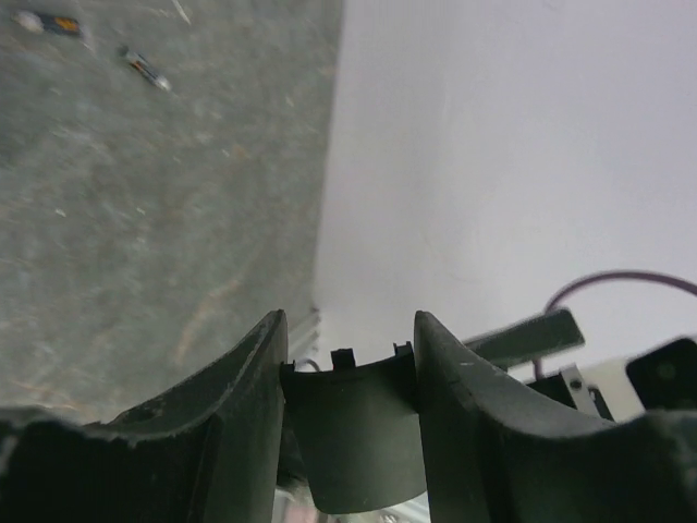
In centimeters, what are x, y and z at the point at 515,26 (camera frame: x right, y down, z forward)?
(22.8, -32.1, 63.5)

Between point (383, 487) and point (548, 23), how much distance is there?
66.7 cm

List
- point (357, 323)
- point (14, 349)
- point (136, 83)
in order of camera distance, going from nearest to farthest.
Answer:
point (14, 349) < point (136, 83) < point (357, 323)

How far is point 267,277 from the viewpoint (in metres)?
0.614

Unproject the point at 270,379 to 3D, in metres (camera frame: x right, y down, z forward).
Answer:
(-0.019, 0.028, 0.113)

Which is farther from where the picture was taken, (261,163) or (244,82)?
(261,163)

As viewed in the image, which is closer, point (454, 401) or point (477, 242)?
point (454, 401)

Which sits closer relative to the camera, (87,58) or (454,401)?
(454,401)

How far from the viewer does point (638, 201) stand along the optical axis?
2.070ft

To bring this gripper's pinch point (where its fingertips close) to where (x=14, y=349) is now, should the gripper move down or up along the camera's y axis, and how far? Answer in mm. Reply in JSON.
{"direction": "down", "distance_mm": 36}

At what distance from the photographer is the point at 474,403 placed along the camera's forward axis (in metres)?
0.078

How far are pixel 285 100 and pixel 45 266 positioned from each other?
0.345m

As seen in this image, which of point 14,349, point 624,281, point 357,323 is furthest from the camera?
point 357,323

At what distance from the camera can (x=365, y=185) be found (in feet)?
2.448

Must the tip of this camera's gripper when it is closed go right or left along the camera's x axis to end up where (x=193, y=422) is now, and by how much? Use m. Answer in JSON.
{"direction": "left", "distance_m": 0.023}

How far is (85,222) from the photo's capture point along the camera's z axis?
0.330 metres

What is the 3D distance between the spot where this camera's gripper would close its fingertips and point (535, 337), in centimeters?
12.7

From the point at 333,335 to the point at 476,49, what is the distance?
1.655ft

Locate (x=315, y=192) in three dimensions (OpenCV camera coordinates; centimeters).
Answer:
(-5.0, -10.4, 71.1)

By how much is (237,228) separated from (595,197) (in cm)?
48.6

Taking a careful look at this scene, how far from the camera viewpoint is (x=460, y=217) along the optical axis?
28.07 inches

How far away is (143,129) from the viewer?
0.361 m

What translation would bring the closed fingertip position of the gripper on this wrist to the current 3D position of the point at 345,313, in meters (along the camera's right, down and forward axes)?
(-0.006, 0.070, 0.661)

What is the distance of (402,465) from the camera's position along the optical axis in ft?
0.464

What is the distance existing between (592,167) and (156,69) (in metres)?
0.560

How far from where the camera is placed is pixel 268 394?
0.111 metres

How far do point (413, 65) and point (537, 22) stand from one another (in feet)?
0.572
